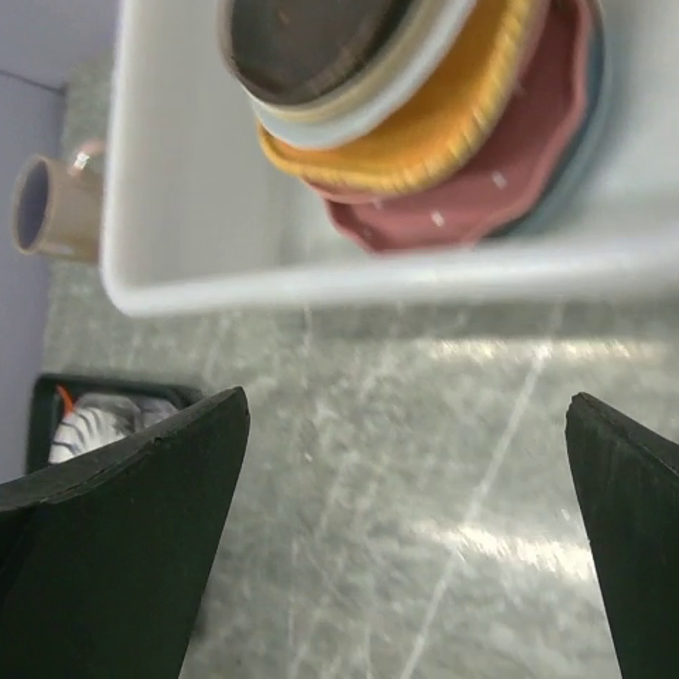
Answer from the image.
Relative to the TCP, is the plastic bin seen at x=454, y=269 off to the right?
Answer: yes
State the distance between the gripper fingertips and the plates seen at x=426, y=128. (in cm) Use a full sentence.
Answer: The distance from the fingertips to the plates seen at x=426, y=128 is 18.8 cm.
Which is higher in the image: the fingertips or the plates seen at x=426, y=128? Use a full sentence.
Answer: The plates seen at x=426, y=128 is higher in the image.
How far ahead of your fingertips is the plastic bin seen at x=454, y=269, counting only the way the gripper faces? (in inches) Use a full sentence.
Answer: The remaining forward travel before the fingers are even with the plastic bin seen at x=454, y=269 is 2.7 in.
